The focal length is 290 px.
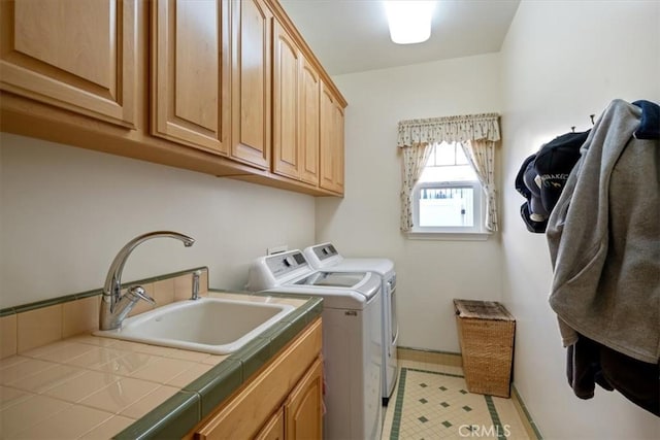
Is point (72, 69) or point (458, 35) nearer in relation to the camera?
point (72, 69)

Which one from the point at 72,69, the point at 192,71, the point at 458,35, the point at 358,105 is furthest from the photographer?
the point at 358,105

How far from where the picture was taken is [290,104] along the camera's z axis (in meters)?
1.73

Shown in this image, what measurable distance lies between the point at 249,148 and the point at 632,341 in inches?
54.2

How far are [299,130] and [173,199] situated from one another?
88 cm

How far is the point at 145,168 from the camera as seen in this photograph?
1198 mm

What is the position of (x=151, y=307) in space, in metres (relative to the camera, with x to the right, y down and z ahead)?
(-0.69, 0.34, 1.14)

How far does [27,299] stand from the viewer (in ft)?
2.68

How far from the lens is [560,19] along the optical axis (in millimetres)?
1373

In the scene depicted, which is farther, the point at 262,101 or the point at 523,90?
the point at 523,90

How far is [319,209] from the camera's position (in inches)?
116

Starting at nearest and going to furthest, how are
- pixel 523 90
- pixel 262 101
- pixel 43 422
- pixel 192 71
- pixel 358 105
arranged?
pixel 43 422 < pixel 192 71 < pixel 262 101 < pixel 523 90 < pixel 358 105

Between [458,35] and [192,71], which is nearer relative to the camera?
[192,71]

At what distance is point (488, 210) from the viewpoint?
2436 mm

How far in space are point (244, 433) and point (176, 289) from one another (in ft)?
2.43

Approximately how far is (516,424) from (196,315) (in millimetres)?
2068

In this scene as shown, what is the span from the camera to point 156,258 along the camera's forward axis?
4.05 feet

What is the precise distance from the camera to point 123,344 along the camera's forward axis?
837mm

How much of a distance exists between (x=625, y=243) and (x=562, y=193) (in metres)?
0.19

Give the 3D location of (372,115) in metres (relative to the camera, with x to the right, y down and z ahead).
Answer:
(0.41, -1.00, 2.81)

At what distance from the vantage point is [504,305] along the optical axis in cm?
238

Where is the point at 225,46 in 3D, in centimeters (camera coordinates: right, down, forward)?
(-41, -68, 115)

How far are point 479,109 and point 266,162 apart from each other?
2.03 metres
